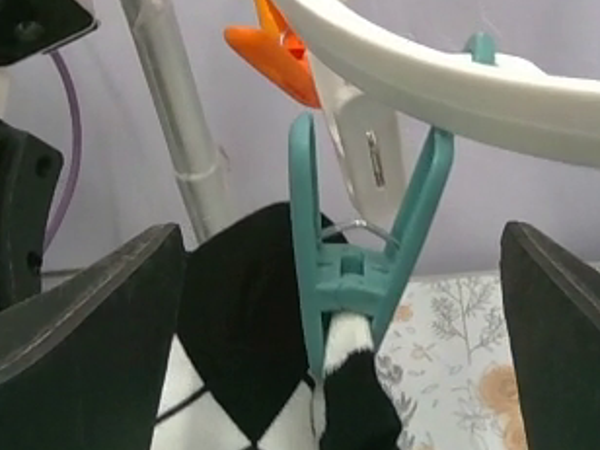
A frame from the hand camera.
Can you tell how far the surface at <579, 281> is from the camera? Give it in centimeters.
Approx. 10.8 centimetres

For my depth test, please say which of the surface at <482, 373> and the surface at <47, 39> is the farther object.
The surface at <482, 373>

I'm trying to tell which is farther from the camera, the surface at <2, 102> or the surface at <92, 98>.
The surface at <92, 98>

From this vantage point, how far off is the surface at <382, 262>? Give it in centimeters.
Approx. 15.4 centimetres

The surface at <562, 199> is how far from the camera? Give it in centimeters.
Approx. 62.4 centimetres

